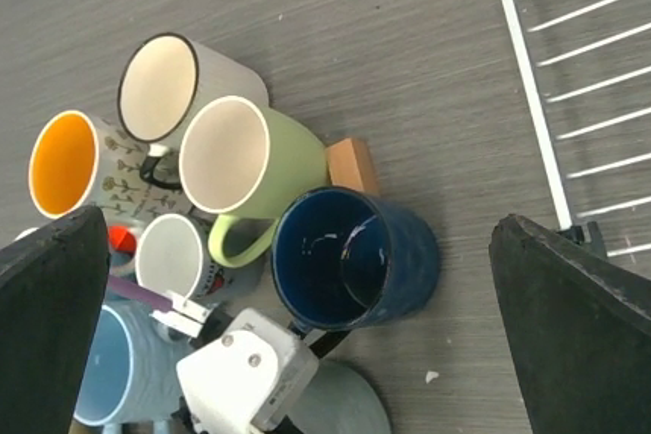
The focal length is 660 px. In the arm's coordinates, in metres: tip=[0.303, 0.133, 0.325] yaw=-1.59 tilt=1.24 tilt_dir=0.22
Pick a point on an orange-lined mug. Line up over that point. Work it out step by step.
Orange-lined mug: pixel (84, 163)
Where the gripper would land: (593, 301)
Gap right in the image ~ -0.360 m
Gap up in the image ~ 0.119 m
Image right, in the arm's axes = (cos(yaw), sin(yaw)) = (cos(-1.59), sin(-1.59)) = (-0.019, -1.000)
Image up, in the arm's axes = (-sin(yaw), cos(yaw)) = (1.000, -0.019)
Move = gap right * image right + gap up * image up = -0.360 * (-0.019, -1.000) + 0.119 * (1.000, -0.019) = (0.126, 0.358) m
Goal = tip + move = (0.303, 0.133) + (0.126, 0.358) = (0.429, 0.491) m
Length of the move = sqrt(0.126**2 + 0.358**2) = 0.380 m
Lined up before the move (within 0.02 m)? 0.380 >= 0.02, so no
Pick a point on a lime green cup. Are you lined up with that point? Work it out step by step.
Lime green cup: pixel (254, 157)
Where the gripper would land: (593, 301)
Gap right in the image ~ -0.202 m
Gap up in the image ~ 0.104 m
Image right, in the arm's axes = (cos(yaw), sin(yaw)) = (cos(-1.59), sin(-1.59)) = (-0.019, -1.000)
Image up, in the arm's axes = (-sin(yaw), cos(yaw)) = (1.000, -0.019)
Move = gap right * image right + gap up * image up = -0.202 * (-0.019, -1.000) + 0.104 * (1.000, -0.019) = (0.108, 0.200) m
Goal = tip + move = (0.303, 0.133) + (0.108, 0.200) = (0.411, 0.333) m
Length of the move = sqrt(0.108**2 + 0.200**2) = 0.227 m
Lined up (within 0.02 m)? 0.227 >= 0.02, so no
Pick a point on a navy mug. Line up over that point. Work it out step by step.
Navy mug: pixel (357, 248)
Where the gripper would land: (593, 301)
Gap right in the image ~ -0.153 m
Gap up in the image ~ 0.043 m
Image right, in the arm's axes = (cos(yaw), sin(yaw)) = (cos(-1.59), sin(-1.59)) = (-0.019, -1.000)
Image up, in the arm's axes = (-sin(yaw), cos(yaw)) = (1.000, -0.019)
Move = gap right * image right + gap up * image up = -0.153 * (-0.019, -1.000) + 0.043 * (1.000, -0.019) = (0.046, 0.152) m
Goal = tip + move = (0.303, 0.133) + (0.046, 0.152) = (0.349, 0.285) m
Length of the move = sqrt(0.046**2 + 0.152**2) = 0.159 m
Lined up before the move (within 0.02 m)? 0.159 >= 0.02, so no
